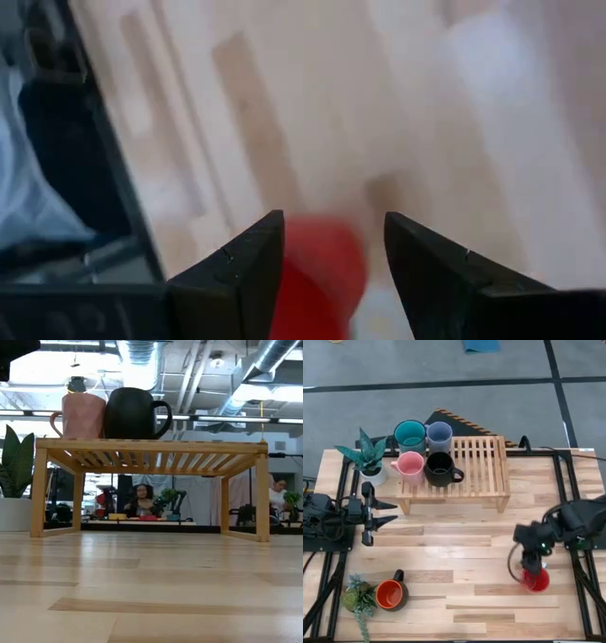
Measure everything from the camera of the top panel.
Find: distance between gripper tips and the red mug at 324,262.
Looks like 3.2 inches.
